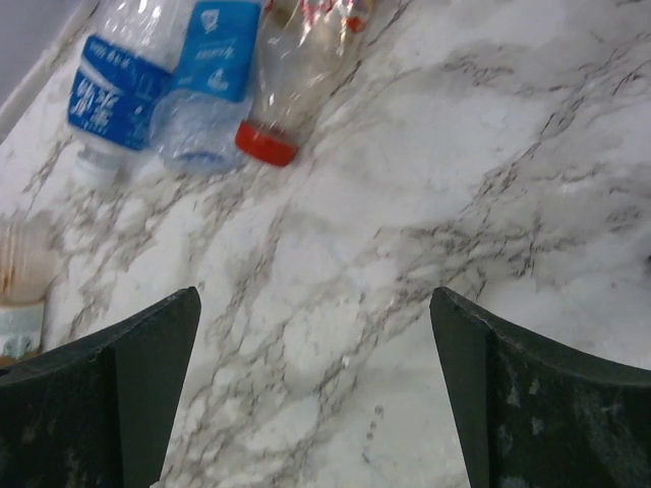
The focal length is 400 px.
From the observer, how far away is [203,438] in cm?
32.0

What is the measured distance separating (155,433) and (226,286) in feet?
0.66

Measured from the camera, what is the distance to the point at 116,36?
11.19 inches

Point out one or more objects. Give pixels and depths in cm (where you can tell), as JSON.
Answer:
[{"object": "red-capped clear bottle", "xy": [295, 71]}, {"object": "white-capped blue-label bottle", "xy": [112, 102], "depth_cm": 29.5}]

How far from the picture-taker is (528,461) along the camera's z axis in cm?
7.7

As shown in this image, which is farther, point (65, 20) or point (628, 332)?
point (65, 20)

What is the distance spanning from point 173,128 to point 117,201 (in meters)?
0.13

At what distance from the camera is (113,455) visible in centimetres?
9.1

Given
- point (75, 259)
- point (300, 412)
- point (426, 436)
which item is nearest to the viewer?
point (426, 436)

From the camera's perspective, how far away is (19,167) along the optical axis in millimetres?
433

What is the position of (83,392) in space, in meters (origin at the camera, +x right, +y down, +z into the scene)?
(-0.050, 0.030, 0.081)

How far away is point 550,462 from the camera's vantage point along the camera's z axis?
0.07 meters

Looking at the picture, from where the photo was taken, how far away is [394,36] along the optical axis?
254mm

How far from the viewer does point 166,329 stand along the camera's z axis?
121 millimetres

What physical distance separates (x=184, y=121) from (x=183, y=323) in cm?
18.6

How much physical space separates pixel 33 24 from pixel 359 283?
43.0cm

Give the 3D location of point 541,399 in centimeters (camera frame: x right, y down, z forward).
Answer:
(3.8, 2.7, 7.1)

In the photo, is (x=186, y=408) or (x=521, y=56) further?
(x=186, y=408)
